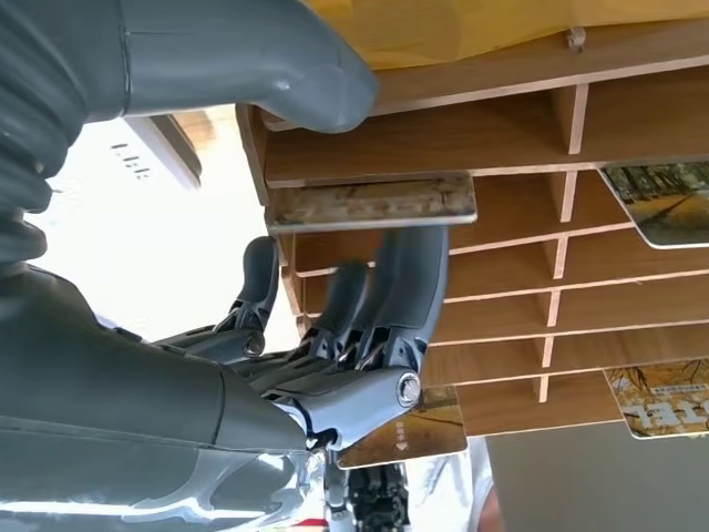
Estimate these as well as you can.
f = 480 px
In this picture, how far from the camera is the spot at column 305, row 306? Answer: about 18.9 centimeters
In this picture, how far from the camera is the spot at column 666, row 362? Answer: about 19.8 centimeters
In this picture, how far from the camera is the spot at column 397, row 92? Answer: about 13.6 centimeters
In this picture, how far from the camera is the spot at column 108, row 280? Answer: about 34.7 centimeters
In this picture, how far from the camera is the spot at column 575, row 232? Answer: about 15.9 centimeters
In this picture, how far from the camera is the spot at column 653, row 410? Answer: about 18.2 centimeters
